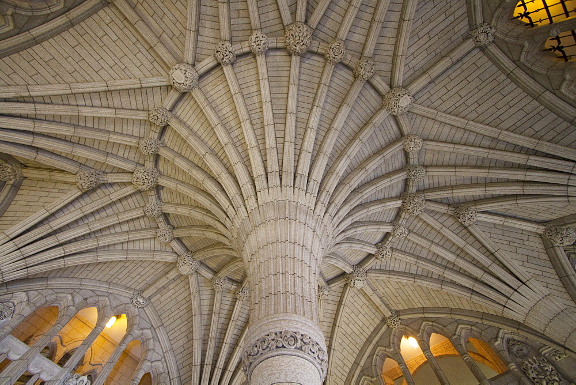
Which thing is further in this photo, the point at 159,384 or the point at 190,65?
the point at 159,384

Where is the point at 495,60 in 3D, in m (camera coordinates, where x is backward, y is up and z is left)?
(-11.02, 3.56, -5.60)

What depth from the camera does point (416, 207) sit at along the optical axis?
41.9 feet

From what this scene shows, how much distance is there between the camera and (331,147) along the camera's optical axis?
35.5ft

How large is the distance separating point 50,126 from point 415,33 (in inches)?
400

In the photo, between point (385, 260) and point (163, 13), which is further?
point (385, 260)

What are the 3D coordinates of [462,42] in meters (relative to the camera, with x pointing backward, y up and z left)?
(-11.07, 4.08, -4.75)

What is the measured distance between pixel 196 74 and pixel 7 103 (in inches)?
185

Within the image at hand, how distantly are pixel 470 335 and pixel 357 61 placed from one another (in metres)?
9.92

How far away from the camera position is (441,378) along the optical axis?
1279 centimetres

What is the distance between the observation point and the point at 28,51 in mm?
10383

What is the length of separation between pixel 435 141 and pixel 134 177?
8880 mm

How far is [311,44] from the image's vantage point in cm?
1111

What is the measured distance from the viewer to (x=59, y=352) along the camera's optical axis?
40.8ft

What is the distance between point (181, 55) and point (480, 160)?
911cm

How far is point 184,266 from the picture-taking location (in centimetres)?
1355

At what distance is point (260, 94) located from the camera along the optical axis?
11.2 meters

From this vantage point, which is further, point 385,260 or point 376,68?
point 385,260

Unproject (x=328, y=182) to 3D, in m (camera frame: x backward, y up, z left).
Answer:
(-10.41, 0.24, -1.02)

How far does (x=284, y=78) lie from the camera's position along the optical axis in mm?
11242

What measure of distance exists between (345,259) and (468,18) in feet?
27.3
